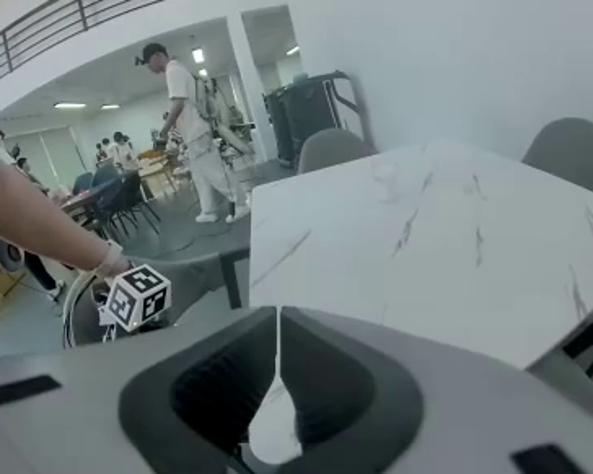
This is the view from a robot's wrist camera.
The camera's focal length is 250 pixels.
The spot at (302,106) has a depth from the camera of 2.2 m.
From the lens, the spot at (455,18) is about 1.0 m away.
Of the spot at (357,92) and the spot at (108,129), the shallower in depth is the spot at (357,92).
In the real scene, the spot at (357,92) and the spot at (276,170) are separated by 1.6 m, point to point.
The camera sees the spot at (171,46) at a depth of 3.0 m.
Depth-wise, of the spot at (404,285) and the spot at (276,170), the nearer is the spot at (404,285).
